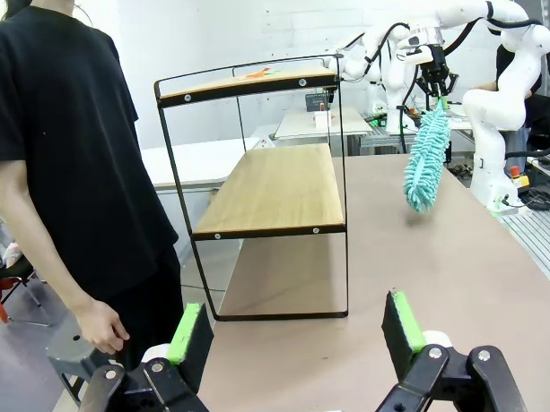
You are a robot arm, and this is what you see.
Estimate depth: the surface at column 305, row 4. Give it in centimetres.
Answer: 293.6 centimetres.
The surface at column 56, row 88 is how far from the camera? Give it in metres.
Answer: 0.432 metres.
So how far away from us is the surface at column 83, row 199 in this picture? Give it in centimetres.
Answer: 51.2 centimetres.
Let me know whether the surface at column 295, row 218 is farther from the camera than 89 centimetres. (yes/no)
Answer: No.
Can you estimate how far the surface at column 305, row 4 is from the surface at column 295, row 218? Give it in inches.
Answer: 130.6 inches.
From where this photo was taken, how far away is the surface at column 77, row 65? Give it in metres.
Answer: 0.477 metres.
